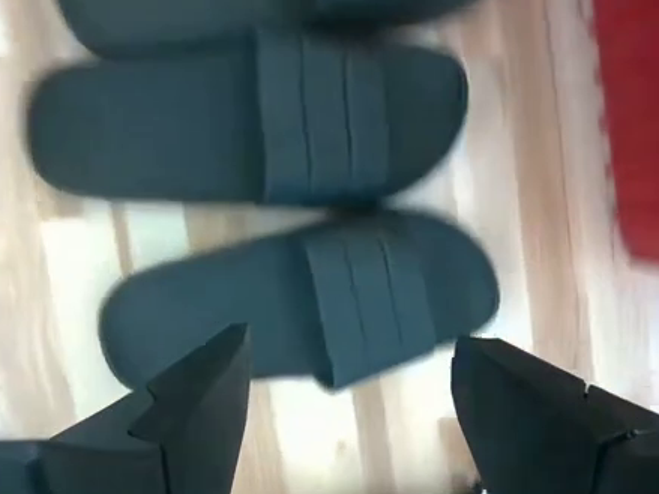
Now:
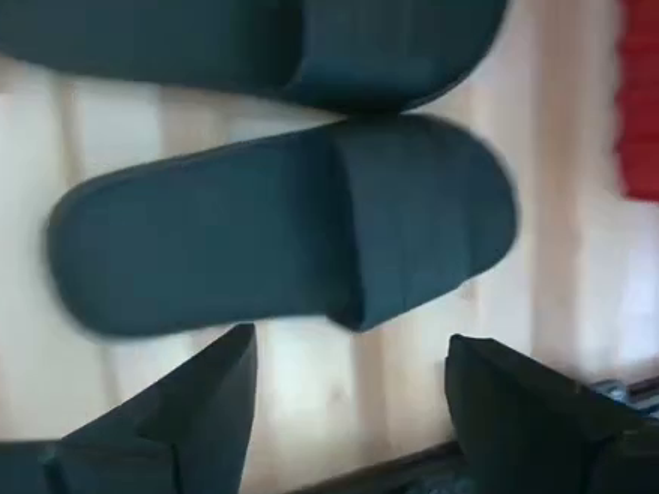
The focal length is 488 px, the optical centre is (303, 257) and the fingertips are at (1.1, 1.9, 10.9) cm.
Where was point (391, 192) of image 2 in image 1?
[351, 274]
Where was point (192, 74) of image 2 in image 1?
[202, 194]
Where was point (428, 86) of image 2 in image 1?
[390, 185]
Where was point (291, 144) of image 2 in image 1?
[280, 239]
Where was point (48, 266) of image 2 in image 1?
[100, 339]
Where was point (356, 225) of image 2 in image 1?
[319, 303]
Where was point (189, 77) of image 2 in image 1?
[199, 193]
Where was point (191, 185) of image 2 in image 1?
[202, 276]
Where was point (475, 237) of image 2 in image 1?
[446, 308]
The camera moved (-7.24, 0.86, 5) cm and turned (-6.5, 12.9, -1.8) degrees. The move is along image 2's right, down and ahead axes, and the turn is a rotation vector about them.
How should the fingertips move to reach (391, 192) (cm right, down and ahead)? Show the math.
Same point in image 1: (351, 274)
Lens distortion: small
With the camera's turn undone = (351, 274) rotated by (6.5, -12.9, 1.8) degrees = (241, 218)
Parallax in x = 241 - 391 = -150 px
Pixels from centre = 241 - 303 = -62 px
Depth = (focal length · move right - pixels from centre · move ahead) / parallax = (488 · (-7.24) - (-62) · 5) / (-150) = (-3533.12 - (-310)) / (-150) = -3223.12 / (-150) = 21.5 cm
Right of the camera = (x - centre x) · depth / focal length = (391 - 303) · 21.5 / 488 = 3.9 cm
Down from the camera = (y - centre y) · depth / focal length = (192 - 257) · 21.5 / 488 = -2.9 cm
Offset = (right, down, depth) - fingertips = (3.9, -2.9, 21.5) - (1.1, 1.9, 10.9) = (2.8, -4.8, 10.6) cm
Between the fingers? no
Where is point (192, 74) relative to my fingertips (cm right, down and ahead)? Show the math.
Same point in image 1: (202, 194)
Lens distortion: small
With the camera's turn undone = (202, 194) rotated by (6.5, -12.9, 1.8) degrees = (79, 124)
Parallax in x = 79 - 192 = -113 px
Pixels from centre = 79 - 303 = -224 px
Depth = (focal length · move right - pixels from centre · move ahead) / parallax = (488 · (-7.24) - (-224) · 5) / (-113) = (-3533.12 - (-1120)) / (-113) = -2413.12 / (-113) = 21.4 cm
Right of the camera = (x - centre x) · depth / focal length = (192 - 303) · 21.4 / 488 = -4.9 cm
Down from the camera = (y - centre y) · depth / focal length = (74 - 257) · 21.4 / 488 = -8.0 cm
Offset = (right, down, depth) - fingertips = (-4.9, -8.0, 21.4) - (1.1, 1.9, 10.9) = (-6.0, -9.9, 10.5) cm
Between the fingers? no
